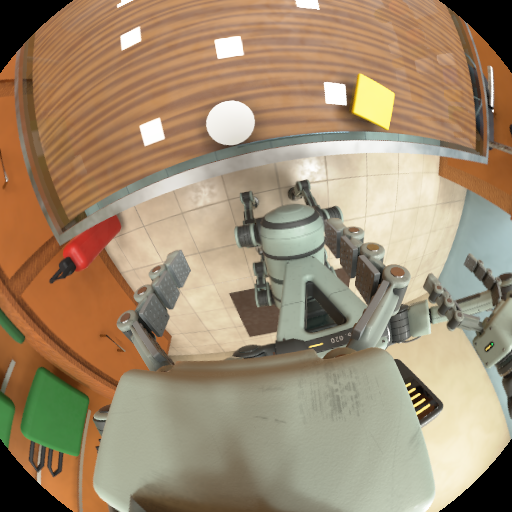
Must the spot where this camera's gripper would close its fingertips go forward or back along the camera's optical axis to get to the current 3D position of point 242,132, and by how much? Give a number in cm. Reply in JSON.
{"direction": "forward", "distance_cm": 10.4}

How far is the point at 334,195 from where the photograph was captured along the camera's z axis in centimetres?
115.7

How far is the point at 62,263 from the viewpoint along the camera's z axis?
0.606 meters

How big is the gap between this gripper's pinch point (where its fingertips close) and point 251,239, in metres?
0.588

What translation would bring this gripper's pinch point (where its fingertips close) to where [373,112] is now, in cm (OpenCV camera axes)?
(21.6, -25.3, 7.7)

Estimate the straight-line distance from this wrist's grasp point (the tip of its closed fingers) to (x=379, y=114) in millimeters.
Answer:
352

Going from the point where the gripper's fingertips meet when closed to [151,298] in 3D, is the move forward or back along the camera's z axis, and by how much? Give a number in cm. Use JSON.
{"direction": "back", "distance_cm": 5.0}

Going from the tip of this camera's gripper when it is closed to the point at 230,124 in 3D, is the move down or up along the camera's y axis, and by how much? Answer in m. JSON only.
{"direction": "up", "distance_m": 0.197}

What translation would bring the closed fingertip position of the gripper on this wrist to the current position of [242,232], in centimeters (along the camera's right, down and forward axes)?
(-5.0, -8.3, 57.7)

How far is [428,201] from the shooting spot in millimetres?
1190

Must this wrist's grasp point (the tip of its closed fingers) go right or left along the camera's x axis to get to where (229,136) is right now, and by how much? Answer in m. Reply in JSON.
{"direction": "left", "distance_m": 0.039}

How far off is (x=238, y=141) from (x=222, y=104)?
0.069 meters

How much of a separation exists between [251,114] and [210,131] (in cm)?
6.9

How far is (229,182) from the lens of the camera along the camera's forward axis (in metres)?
1.068

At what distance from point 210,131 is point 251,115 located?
69 mm

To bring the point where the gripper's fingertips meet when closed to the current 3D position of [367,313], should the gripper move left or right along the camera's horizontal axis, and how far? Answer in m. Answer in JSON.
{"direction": "right", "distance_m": 0.044}

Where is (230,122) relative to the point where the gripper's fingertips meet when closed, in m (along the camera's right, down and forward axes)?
(-0.037, -0.200, 0.093)

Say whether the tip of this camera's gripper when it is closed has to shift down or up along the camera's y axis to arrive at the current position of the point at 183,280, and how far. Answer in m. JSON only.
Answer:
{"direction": "down", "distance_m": 0.027}

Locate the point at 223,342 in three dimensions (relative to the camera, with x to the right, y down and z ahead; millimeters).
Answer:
(-384, 1022, 2061)

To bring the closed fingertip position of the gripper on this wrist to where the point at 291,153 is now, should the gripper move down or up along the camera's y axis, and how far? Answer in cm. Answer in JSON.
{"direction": "up", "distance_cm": 15.7}
